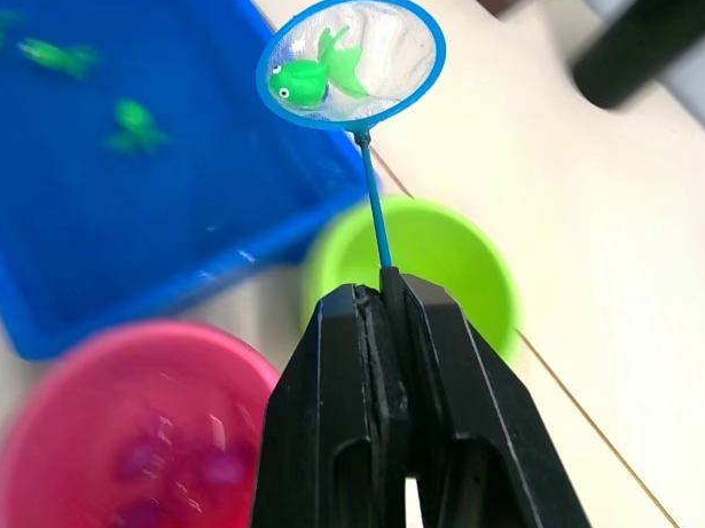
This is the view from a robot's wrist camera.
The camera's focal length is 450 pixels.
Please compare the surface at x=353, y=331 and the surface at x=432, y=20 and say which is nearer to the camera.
the surface at x=353, y=331
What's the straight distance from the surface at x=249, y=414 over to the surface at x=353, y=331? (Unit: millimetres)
around 177 millimetres
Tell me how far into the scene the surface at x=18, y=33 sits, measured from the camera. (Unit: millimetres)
around 299 millimetres
